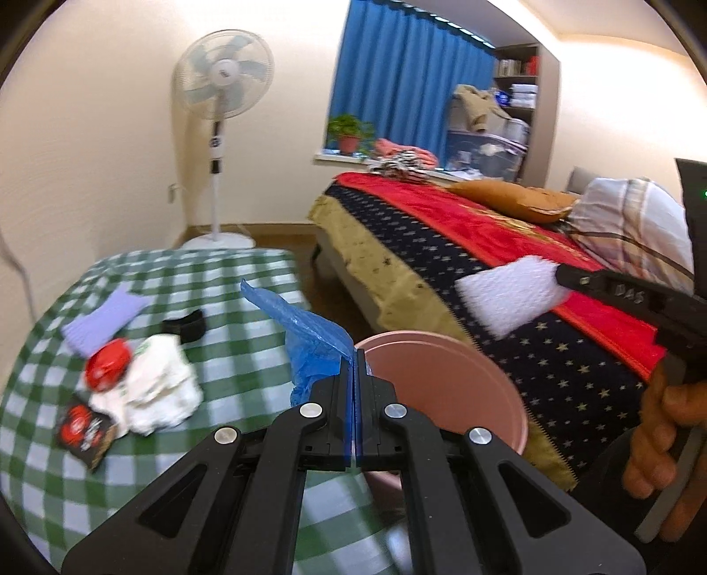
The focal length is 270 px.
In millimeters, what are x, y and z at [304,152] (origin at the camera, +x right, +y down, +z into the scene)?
(-277, -775, 1394)

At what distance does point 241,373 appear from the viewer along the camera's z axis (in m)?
0.269

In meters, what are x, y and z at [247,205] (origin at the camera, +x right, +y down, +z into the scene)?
(-0.601, -0.478, 1.422)

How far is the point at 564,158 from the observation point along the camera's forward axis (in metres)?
1.885

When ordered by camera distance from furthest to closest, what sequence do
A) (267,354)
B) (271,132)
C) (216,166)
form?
(271,132), (216,166), (267,354)

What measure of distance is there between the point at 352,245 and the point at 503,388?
1.976ft

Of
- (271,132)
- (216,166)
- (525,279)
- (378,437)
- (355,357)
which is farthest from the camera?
(271,132)

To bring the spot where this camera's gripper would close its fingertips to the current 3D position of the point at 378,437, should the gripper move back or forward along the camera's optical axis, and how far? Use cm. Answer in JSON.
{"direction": "back", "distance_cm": 5.8}

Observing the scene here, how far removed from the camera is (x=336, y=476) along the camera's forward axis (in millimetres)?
184

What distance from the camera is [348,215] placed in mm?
870

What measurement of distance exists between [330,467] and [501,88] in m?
3.274

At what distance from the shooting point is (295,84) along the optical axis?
115.1 centimetres

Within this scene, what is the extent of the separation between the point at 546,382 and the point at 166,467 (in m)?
0.418

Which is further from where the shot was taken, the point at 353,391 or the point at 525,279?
the point at 525,279

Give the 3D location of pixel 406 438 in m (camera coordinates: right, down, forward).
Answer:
(0.015, 0.042, 0.068)

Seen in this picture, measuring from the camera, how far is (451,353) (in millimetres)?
387

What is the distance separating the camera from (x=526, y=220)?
2.388 ft

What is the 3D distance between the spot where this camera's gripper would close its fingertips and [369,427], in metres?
0.056

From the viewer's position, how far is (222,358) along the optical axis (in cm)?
28.3

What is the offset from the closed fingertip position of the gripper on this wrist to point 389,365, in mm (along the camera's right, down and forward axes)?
(54, 80, 264)

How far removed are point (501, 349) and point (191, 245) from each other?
134.3 cm

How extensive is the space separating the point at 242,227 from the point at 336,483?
152.3 cm

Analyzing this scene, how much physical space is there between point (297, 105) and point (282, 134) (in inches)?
7.56

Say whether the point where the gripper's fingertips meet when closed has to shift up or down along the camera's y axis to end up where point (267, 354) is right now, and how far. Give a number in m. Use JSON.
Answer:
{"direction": "down", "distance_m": 0.042}

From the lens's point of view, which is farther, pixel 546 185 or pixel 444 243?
pixel 546 185

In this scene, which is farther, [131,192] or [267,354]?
[131,192]

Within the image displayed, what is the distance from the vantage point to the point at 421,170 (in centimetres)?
94.0
